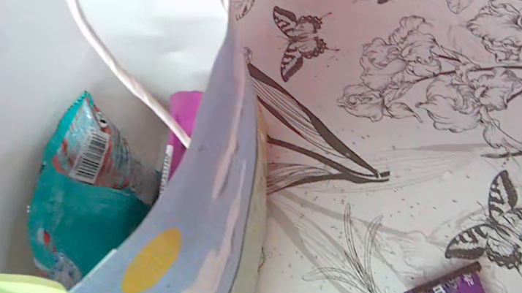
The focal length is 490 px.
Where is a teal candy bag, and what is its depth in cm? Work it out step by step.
Position in the image: (86, 196)
Opposite edges: (30, 240), (127, 143)
Apparent size = sqrt((127 - 30)^2 + (240 - 143)^2) = 137 px
Actual size: about 9.4 cm
Distance = focal length * actual size / apparent size = 490 * 9.4 / 137 = 33.6 cm
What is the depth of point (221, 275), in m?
0.284
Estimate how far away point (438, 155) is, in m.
0.458
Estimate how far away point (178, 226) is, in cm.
20.6
